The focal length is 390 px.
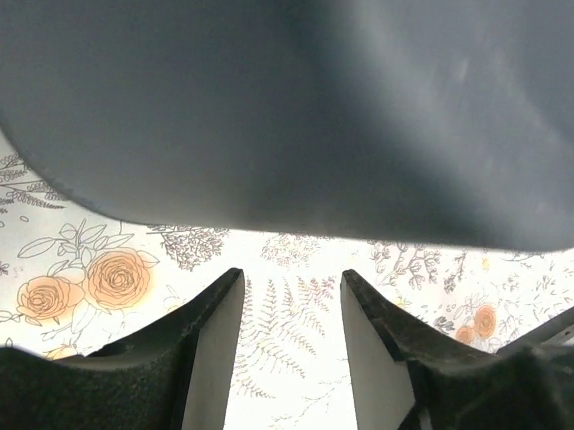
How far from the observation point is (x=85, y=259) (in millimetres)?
247

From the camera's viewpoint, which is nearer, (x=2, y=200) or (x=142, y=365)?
(x=142, y=365)

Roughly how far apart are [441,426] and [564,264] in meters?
0.595

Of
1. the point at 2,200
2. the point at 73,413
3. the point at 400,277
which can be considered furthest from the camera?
the point at 400,277

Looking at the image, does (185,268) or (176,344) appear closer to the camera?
(176,344)

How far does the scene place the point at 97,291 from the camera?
0.249 metres

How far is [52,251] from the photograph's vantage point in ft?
0.782

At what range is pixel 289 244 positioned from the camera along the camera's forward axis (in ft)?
1.037

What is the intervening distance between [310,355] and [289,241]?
3.85 inches

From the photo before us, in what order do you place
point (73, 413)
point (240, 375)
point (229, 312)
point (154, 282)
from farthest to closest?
point (240, 375), point (154, 282), point (229, 312), point (73, 413)

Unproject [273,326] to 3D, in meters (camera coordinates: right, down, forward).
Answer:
(-0.011, 0.089, 0.306)

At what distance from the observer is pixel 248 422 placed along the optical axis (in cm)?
29.2

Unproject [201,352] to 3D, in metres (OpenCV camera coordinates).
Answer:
(-0.019, 0.031, 0.086)

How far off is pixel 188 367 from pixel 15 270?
206mm

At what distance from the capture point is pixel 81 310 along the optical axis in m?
0.244

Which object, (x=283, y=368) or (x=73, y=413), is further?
(x=283, y=368)

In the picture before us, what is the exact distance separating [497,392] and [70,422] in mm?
47

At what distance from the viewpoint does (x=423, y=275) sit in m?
0.388

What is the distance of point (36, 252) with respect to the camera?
23.5cm

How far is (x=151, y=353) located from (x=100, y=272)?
203mm

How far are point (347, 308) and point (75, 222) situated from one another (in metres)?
0.192

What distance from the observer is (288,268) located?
0.315 metres

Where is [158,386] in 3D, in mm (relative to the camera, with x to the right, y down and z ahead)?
(-20, 27, 61)
